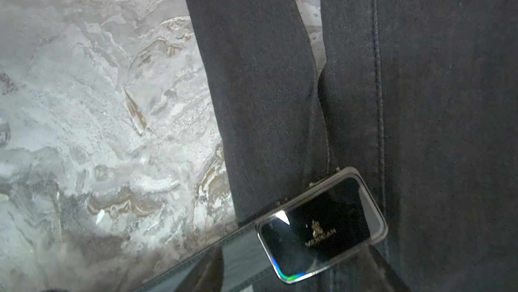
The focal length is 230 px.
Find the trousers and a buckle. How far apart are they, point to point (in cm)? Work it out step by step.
Trousers: at (433, 105), depth ≈ 14.1 cm
Buckle: at (318, 230), depth ≈ 13.4 cm
Difference in the image plane ≈ 9.9 cm
Depth difference = 14.1 - 13.4 = 0.7 cm
Straight-line distance = sqrt(difference in the image plane^2 + depth difference^2) = sqrt(9.9^2 + 0.7^2) = 9.9 cm
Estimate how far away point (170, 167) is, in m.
0.208
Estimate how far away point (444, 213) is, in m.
0.134
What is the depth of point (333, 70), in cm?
16.2
